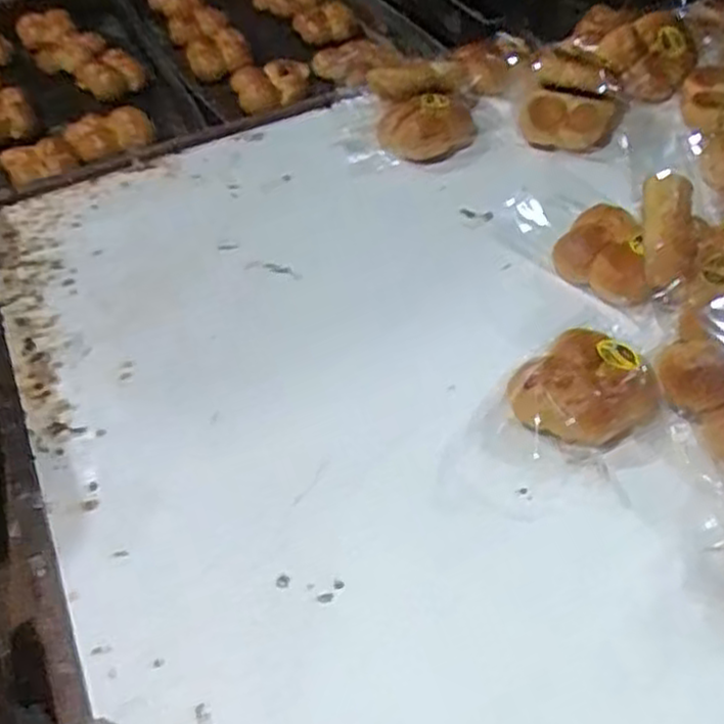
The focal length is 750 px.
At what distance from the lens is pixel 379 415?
0.663m

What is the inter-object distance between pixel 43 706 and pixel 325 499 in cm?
24.7

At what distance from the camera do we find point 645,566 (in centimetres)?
56.2

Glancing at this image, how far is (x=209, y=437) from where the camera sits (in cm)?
66.7

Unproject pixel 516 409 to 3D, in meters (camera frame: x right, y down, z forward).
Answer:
(0.130, 0.040, 0.632)

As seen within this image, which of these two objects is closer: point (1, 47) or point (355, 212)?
point (355, 212)

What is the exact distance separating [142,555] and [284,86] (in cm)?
87.8

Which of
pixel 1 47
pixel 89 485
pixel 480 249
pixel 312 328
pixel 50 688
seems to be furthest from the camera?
pixel 1 47

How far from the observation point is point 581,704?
0.504m

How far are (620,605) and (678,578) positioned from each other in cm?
4.8

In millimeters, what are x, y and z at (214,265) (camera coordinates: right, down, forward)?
(-164, -107, 834)

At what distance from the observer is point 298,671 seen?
0.534 metres

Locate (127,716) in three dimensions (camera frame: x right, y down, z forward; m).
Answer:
(-0.161, 0.243, 0.516)

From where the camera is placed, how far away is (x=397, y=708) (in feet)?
1.696

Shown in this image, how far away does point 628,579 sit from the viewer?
0.557 meters

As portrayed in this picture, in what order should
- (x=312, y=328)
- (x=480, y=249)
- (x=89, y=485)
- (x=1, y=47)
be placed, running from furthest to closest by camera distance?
(x=1, y=47) → (x=480, y=249) → (x=312, y=328) → (x=89, y=485)

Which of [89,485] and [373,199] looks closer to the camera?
[89,485]

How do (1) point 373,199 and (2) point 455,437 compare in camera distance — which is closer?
(2) point 455,437

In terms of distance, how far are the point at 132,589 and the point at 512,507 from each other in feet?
1.002

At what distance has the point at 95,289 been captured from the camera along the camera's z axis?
2.674 ft

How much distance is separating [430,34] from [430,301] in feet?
2.367

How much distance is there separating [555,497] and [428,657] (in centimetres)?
16.3

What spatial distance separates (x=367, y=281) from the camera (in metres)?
0.776
